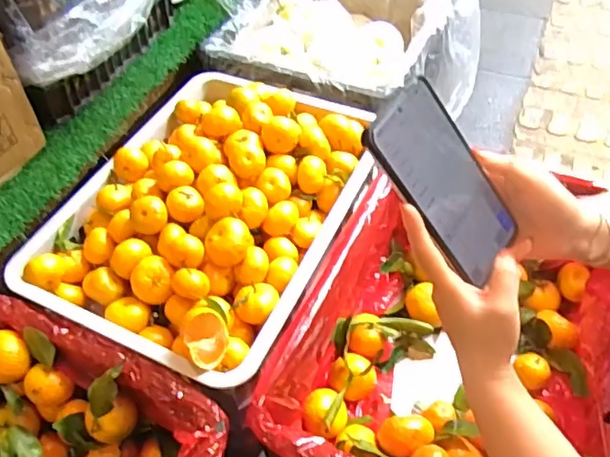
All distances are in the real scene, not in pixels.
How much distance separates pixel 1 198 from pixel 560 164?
98.7cm

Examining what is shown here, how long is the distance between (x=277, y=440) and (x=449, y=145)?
307 mm

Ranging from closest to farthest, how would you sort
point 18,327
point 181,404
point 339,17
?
point 181,404
point 18,327
point 339,17

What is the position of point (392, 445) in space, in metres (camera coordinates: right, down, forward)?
(0.100, 0.247, 0.651)

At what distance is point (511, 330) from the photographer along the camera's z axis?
1.329ft

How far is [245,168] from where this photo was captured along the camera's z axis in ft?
2.357

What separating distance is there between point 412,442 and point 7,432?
452 millimetres

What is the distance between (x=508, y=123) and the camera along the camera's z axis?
1.220 meters

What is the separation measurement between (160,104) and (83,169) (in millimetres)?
178

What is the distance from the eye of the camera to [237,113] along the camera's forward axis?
768 mm

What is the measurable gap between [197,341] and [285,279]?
0.135 metres

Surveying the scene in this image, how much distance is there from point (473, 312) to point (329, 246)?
29.6cm

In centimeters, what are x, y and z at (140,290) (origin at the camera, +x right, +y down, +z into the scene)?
(-18.7, 7.0, 64.6)

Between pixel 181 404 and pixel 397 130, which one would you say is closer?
pixel 397 130

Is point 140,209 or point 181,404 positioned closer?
point 181,404

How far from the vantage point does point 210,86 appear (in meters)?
0.970

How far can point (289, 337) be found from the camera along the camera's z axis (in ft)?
1.987

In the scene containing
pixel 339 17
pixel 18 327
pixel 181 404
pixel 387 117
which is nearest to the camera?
pixel 387 117

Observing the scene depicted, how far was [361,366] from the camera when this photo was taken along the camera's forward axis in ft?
2.324

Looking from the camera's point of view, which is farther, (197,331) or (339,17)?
(339,17)

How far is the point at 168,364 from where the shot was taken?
23.36 inches

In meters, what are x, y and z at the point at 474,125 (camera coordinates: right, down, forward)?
(0.351, -0.213, 1.212)

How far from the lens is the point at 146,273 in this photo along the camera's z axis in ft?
2.113
